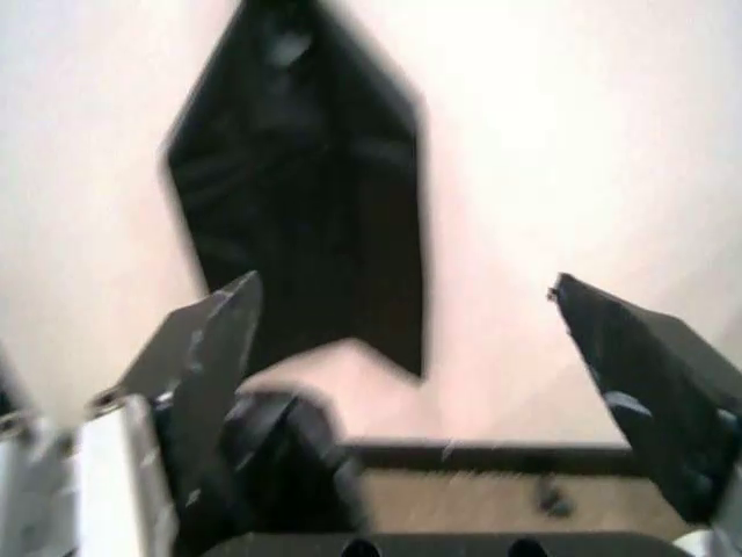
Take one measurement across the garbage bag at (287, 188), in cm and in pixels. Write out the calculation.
Real size: about 26.0 cm
Opposite edges: (178, 193), (417, 184)
Apparent size = sqrt((417 - 178)^2 + (193 - 184)^2) = 239 px
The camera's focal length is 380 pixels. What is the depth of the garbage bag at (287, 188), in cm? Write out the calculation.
Depth = focal length * real size / apparent size = 380 * 26.0 / 239 = 41.3 cm
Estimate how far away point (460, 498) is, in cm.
59.9
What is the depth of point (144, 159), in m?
0.471
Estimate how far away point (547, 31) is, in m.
0.369
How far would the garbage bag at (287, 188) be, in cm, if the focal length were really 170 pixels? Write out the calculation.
Depth = focal length * real size / apparent size = 170 * 26.0 / 239 = 18.5 cm
